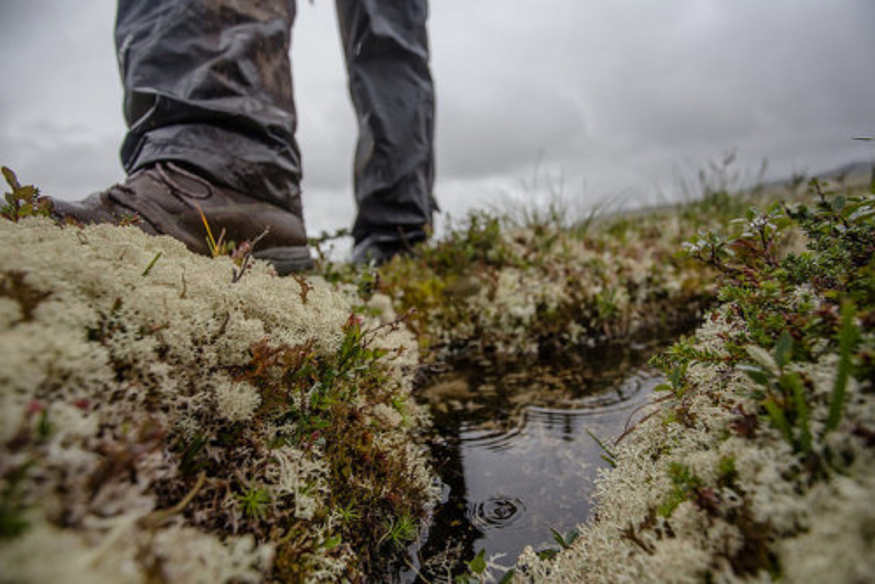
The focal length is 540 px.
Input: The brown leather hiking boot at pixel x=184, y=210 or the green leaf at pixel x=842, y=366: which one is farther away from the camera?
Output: Farther: the brown leather hiking boot
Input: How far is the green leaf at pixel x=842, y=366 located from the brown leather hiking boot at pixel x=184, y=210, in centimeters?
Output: roughly 53.2 centimeters
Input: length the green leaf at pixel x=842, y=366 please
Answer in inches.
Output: Roughly 2.4 inches.
